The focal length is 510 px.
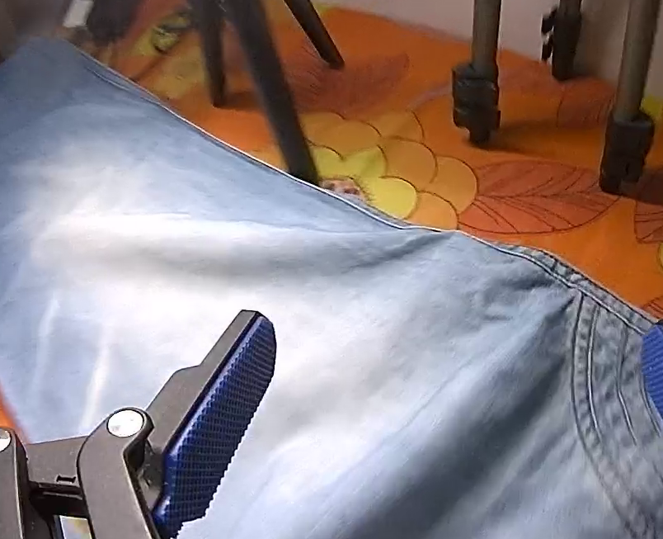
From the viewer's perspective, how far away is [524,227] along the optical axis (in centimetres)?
26.6

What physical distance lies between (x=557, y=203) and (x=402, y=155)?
0.335 feet

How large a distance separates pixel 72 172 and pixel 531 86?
1.150 ft

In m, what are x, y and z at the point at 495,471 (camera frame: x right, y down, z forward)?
(0.064, 0.089, 0.196)

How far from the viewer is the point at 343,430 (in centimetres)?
22.3

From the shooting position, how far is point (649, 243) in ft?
0.788

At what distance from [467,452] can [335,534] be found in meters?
0.066

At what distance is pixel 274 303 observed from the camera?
28.0 centimetres

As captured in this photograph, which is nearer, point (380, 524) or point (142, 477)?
point (142, 477)

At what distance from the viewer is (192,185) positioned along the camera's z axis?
0.331m

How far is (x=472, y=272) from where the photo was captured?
0.257 m

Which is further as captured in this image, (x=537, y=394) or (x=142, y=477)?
(x=537, y=394)

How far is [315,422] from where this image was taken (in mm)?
234

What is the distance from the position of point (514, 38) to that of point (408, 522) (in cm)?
33.3

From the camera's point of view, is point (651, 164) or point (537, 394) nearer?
point (537, 394)

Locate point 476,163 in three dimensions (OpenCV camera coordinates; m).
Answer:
(0.088, -0.065, 0.296)

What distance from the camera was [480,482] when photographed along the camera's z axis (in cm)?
19.5
